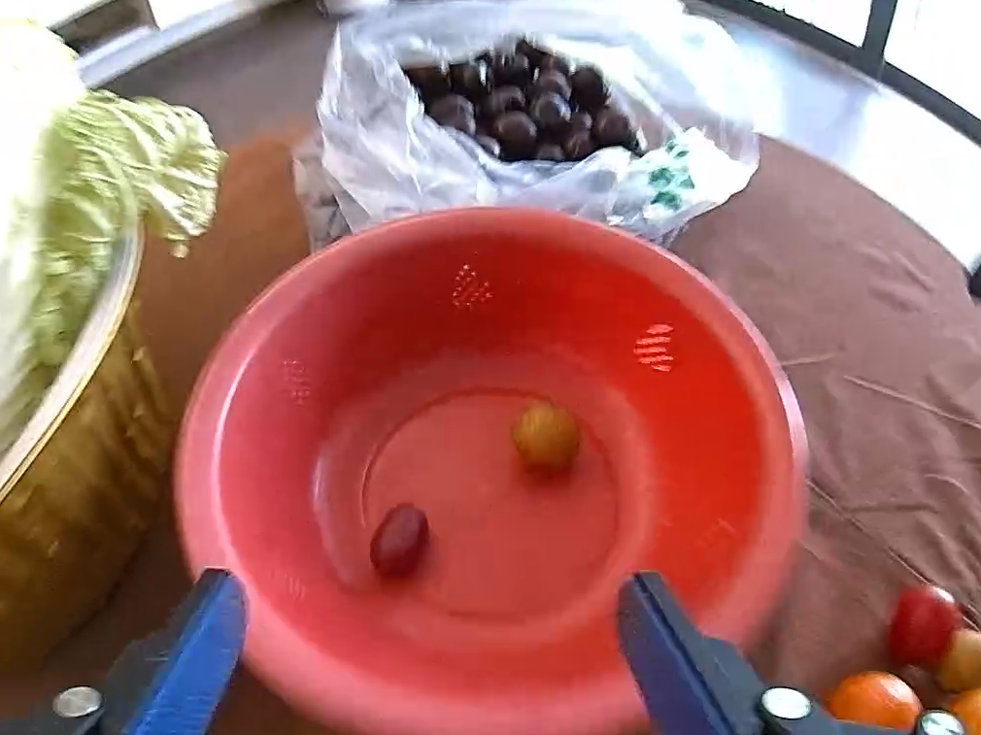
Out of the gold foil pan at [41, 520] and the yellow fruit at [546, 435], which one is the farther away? the yellow fruit
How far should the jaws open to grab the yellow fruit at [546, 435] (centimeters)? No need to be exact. 3 centimeters
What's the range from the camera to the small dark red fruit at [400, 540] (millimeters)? 201 millimeters
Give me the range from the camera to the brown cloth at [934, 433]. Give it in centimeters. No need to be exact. 22 centimeters
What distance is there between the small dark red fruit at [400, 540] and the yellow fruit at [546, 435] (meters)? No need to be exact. 0.06 meters
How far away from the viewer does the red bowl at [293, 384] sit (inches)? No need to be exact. 8 inches
